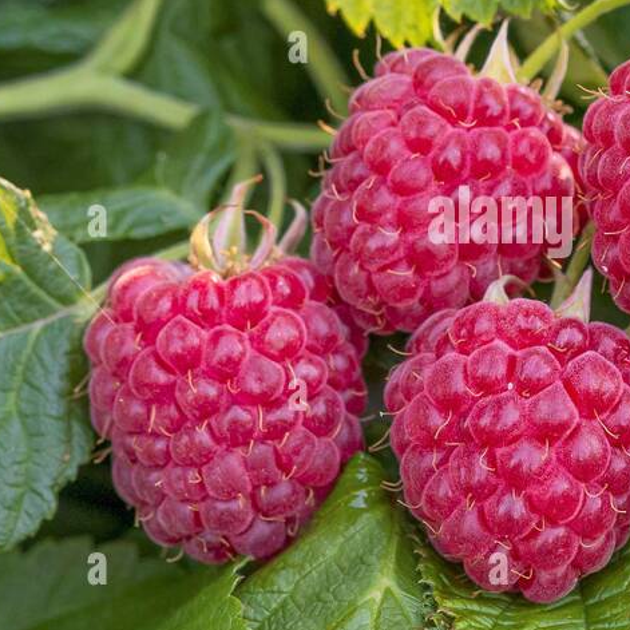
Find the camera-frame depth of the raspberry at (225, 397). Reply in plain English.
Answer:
I'd say 20.6 centimetres.
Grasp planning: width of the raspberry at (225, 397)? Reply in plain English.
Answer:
Probably around 2.1 centimetres.
